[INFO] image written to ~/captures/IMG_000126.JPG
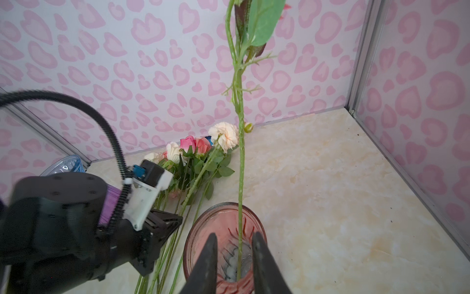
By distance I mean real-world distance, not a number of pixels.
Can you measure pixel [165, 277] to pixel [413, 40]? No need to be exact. Estimated: 752 mm.
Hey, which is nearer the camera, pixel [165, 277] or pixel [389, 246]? Should be pixel [389, 246].
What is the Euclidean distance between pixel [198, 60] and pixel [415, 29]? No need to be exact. Looks like 533 mm.
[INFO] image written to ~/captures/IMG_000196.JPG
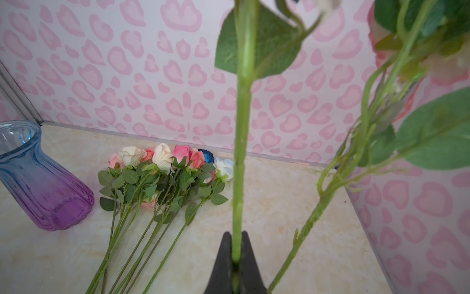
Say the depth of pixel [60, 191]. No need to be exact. The camera is 335 mm from pixel [60, 191].
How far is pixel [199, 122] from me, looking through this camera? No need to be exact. Looks like 592 mm.
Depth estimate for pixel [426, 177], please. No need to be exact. Pixel [426, 177] sits about 383 mm away.
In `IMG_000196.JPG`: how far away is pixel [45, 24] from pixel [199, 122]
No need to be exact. 471 mm or so.
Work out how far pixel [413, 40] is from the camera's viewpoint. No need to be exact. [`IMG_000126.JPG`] It's 365 mm away.
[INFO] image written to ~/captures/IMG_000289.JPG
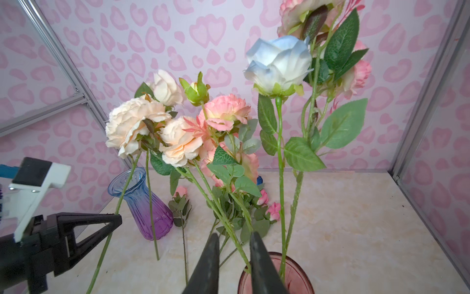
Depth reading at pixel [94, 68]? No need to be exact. The depth is 657 mm.
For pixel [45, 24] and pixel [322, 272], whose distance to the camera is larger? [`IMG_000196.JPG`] The farther one is pixel [45, 24].
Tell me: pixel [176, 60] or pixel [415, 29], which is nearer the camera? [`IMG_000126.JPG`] That would be pixel [415, 29].
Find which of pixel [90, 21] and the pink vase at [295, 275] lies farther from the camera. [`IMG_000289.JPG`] The more distant is pixel [90, 21].
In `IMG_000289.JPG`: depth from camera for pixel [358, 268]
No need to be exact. It's about 387 mm away.
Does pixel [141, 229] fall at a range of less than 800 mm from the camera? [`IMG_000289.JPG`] yep
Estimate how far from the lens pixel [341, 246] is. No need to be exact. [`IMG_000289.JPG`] About 429 mm.
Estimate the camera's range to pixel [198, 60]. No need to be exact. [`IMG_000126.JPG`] Around 521 mm.
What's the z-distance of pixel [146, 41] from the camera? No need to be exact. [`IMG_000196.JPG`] Somewhere near 448 mm.
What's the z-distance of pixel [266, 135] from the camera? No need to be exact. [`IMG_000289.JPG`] Looks like 219 mm.
